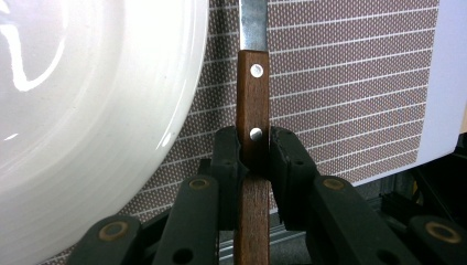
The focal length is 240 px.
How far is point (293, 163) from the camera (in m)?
0.073
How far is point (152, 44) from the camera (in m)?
0.090
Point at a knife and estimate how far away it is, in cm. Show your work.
Pixel: (251, 234)
Edges: (236, 131), (268, 132)
Span in pixels = √((268 − 236)² + (132 − 131)²) = 32 px
True span ≈ 1.3 cm
Distance = focal length × true span ÷ span in pixels = 240 × 1.3 ÷ 32 = 9.8 cm
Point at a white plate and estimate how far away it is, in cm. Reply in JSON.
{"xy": [101, 57], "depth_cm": 9.6}
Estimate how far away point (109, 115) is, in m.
0.095
